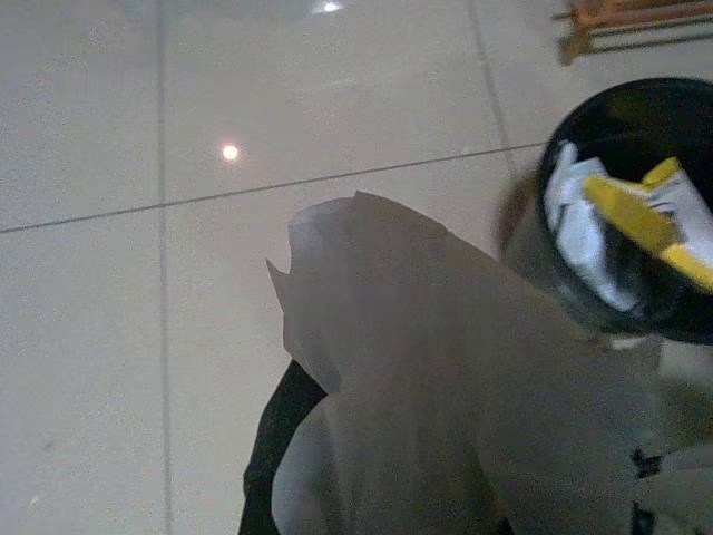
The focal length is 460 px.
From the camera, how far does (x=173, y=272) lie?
2.268 feet

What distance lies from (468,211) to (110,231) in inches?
21.99

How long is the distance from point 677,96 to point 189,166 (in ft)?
2.148

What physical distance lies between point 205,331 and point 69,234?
28.0 centimetres

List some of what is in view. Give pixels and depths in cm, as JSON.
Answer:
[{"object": "bin", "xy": [557, 269], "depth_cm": 40.4}]

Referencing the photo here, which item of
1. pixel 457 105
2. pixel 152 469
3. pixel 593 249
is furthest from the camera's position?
pixel 457 105

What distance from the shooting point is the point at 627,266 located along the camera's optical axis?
0.505 m

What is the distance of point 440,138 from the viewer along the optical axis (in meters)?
0.709

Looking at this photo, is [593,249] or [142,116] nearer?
[593,249]

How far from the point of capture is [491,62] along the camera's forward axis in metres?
0.735

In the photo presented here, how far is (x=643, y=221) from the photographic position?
0.412 m

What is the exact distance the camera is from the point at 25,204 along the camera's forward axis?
0.730m

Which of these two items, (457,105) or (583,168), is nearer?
(583,168)

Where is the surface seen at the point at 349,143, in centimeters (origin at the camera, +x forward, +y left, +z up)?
(72.0, 1.7, 20.6)

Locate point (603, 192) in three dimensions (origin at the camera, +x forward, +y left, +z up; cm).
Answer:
(47.4, -25.7, 8.5)

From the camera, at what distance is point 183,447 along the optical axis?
0.635 metres

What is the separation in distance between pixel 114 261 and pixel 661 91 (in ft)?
2.437

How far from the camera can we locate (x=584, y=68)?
71.8 cm
